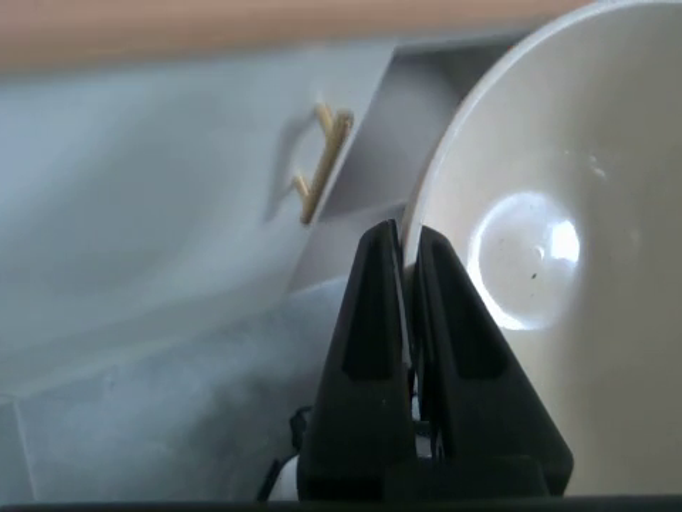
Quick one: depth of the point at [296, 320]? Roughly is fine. 91 centimeters
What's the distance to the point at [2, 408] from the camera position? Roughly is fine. 70 centimeters
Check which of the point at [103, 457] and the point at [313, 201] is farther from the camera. the point at [103, 457]
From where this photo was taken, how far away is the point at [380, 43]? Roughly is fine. 25 centimeters
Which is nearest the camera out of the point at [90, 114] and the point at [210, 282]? the point at [90, 114]
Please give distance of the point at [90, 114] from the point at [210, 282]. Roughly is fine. 33 centimeters
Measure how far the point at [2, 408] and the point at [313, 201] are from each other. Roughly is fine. 64 centimeters
